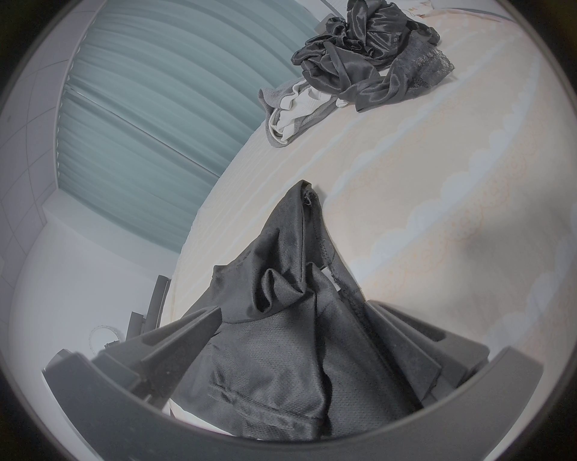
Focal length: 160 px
If you stretched a string from the spot at (412, 148) straight to the spot at (197, 112), how long would it be? Tell me briefly.
=> approx 157.8 cm
How far is the spot at (169, 158) from me, looking through this camera? Tell me briefly.
=> Close to 120.8 cm.
i need the depth for the spot at (234, 164)
Tell me briefly.
=> Roughly 87.0 cm from the viewpoint.
Let me know whether the spot at (239, 194) is farther from the camera than 86 cm. Answer yes or no.
=> no
Tell me how far into the scene the spot at (197, 112) sits, measured from the camera. Answer in a sentence.
=> It's 101.0 cm away.
